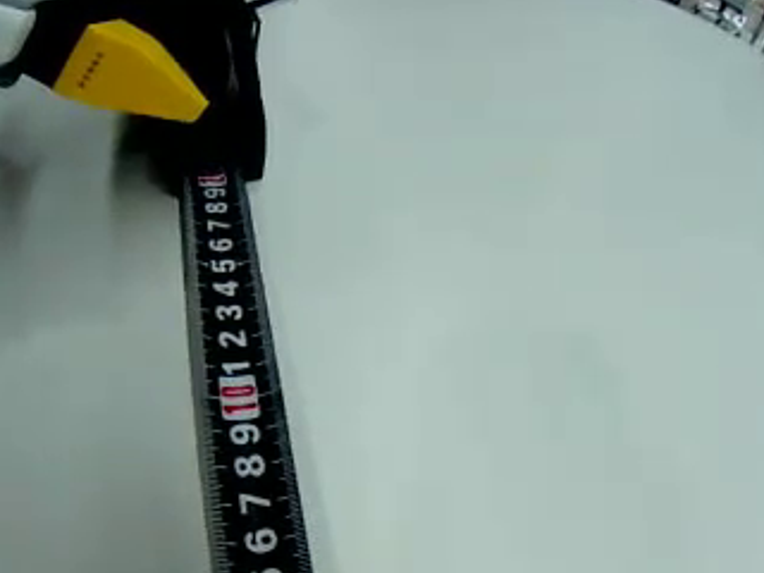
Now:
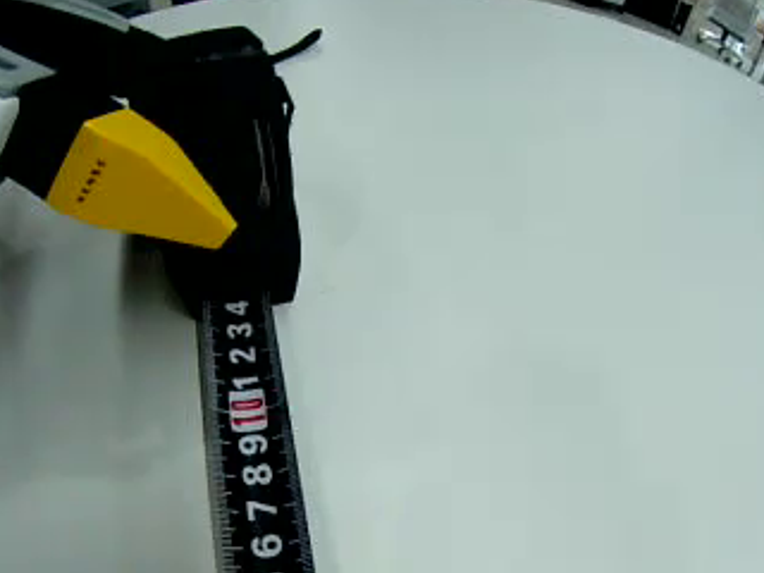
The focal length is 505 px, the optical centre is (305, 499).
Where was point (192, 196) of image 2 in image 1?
[172, 80]
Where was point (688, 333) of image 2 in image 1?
[634, 225]
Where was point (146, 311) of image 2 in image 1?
[133, 201]
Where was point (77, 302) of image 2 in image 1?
[72, 199]
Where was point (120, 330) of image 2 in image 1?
[109, 217]
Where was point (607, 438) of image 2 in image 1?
[549, 296]
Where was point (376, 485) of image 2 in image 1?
[329, 322]
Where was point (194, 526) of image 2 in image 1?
[165, 360]
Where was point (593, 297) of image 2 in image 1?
[538, 189]
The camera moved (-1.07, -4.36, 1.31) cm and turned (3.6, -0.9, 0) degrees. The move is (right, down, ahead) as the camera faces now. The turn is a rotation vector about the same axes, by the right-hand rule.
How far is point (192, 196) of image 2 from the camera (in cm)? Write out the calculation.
In image 1: (172, 80)
Lens distortion: too large to triangulate
Estimated depth ≈ 10.8 cm
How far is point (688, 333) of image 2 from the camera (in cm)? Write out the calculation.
In image 1: (634, 225)
Lens distortion: too large to triangulate
Estimated depth ≈ 16.1 cm
